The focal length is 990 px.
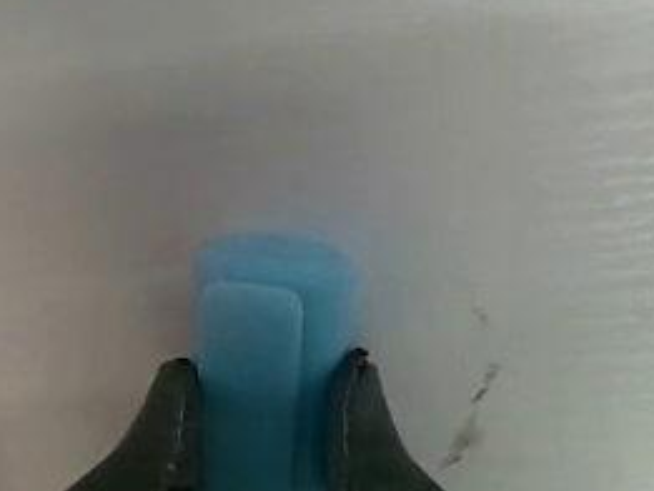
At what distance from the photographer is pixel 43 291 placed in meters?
0.157

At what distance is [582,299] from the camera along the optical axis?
14.5 centimetres

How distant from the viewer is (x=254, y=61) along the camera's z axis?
14.5 centimetres

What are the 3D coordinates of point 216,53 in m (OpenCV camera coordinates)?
(-0.016, -0.028, 0.146)

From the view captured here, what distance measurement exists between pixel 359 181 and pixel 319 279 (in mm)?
17

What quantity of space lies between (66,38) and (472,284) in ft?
0.233

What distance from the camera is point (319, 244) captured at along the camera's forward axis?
0.484 ft

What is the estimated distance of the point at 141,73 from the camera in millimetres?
148

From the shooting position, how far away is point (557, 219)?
0.143 metres

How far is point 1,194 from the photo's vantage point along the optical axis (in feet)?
0.508

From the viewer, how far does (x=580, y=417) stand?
0.148m

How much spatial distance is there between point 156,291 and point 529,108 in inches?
2.47

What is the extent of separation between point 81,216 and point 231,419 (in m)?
0.040

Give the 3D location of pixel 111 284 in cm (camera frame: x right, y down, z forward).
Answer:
(-3.4, 0.6, 15.5)

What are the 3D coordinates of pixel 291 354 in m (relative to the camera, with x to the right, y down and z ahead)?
(-0.005, 0.015, 0.138)

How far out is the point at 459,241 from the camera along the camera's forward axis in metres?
0.146

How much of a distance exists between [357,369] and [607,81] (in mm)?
53
